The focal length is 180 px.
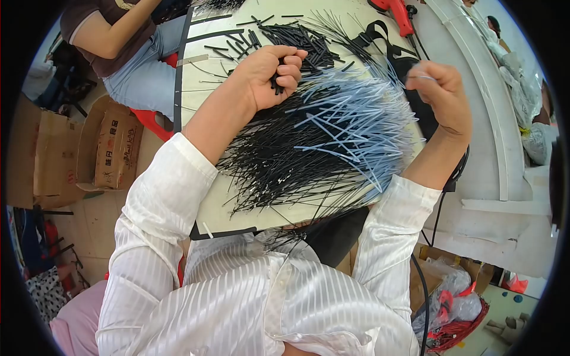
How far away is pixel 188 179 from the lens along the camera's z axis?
184 millimetres

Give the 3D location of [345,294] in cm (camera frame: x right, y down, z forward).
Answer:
(7.5, 14.2, 19.1)

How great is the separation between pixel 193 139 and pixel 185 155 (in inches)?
0.79

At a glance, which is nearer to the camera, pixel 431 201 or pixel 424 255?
pixel 431 201

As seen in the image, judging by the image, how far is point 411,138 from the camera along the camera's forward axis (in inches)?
10.02

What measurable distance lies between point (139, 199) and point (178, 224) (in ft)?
0.198

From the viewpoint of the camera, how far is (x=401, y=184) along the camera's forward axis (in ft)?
0.775

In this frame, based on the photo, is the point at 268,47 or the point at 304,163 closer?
the point at 268,47

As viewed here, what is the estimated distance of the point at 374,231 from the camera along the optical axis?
25.5 centimetres

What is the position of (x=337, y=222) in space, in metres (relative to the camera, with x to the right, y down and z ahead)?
(0.164, 0.128, 0.558)

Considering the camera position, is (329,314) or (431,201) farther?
(431,201)

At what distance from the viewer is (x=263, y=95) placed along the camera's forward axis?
0.627ft

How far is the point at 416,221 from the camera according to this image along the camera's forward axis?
0.223 metres

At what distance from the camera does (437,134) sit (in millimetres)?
185

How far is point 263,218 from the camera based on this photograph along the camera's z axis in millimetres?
248

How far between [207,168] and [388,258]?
0.898 ft

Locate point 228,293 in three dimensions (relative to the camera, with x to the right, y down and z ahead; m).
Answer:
(-0.057, 0.112, 0.151)

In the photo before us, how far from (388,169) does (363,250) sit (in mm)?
138

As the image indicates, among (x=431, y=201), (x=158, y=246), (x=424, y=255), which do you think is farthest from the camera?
(x=424, y=255)

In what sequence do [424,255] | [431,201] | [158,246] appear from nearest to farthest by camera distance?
[158,246], [431,201], [424,255]

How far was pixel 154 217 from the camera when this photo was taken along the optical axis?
0.555 ft

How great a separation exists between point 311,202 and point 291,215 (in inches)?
1.31

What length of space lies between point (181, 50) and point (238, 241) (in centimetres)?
43.8
